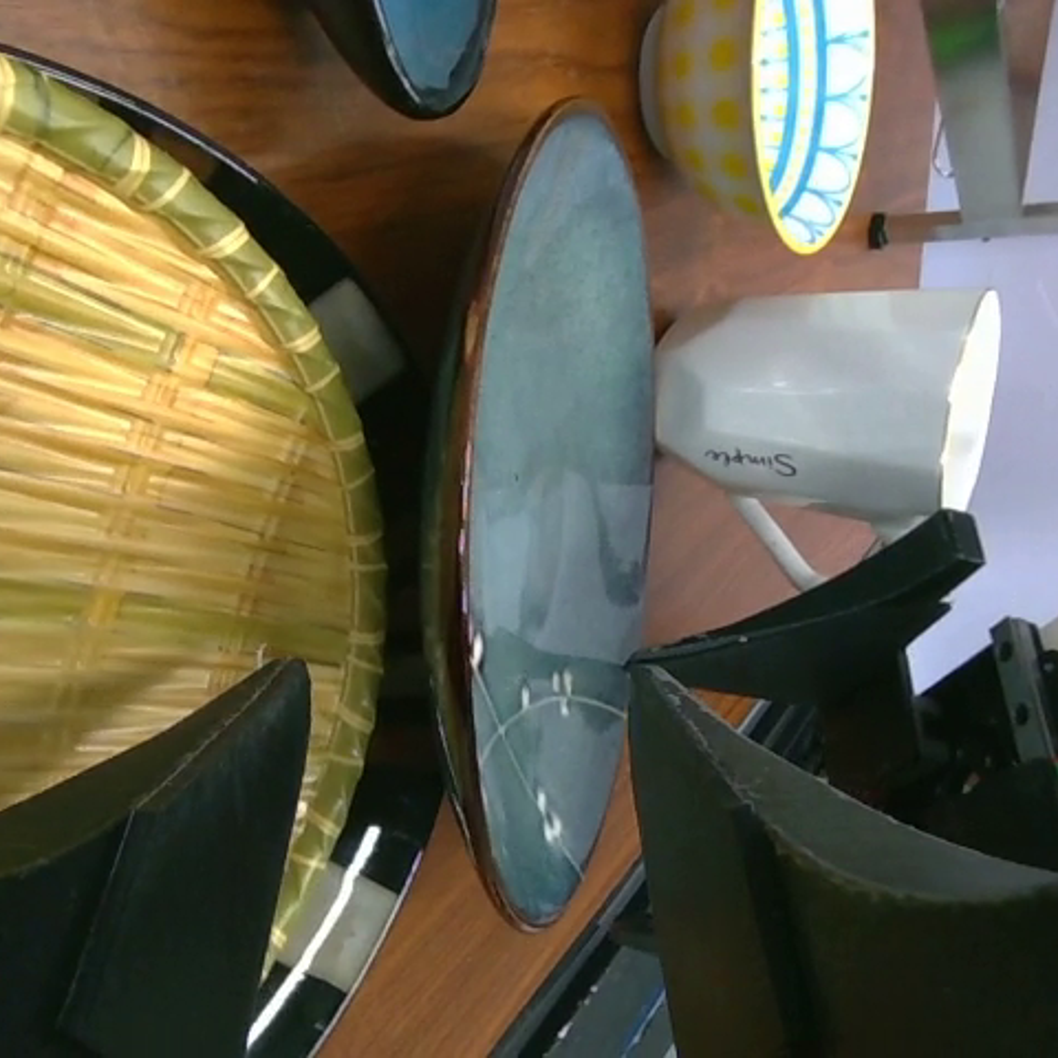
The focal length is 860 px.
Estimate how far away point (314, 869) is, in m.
0.178
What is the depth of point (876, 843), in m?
0.075
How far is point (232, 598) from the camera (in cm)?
15.6
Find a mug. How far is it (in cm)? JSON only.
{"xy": [832, 402], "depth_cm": 27.0}
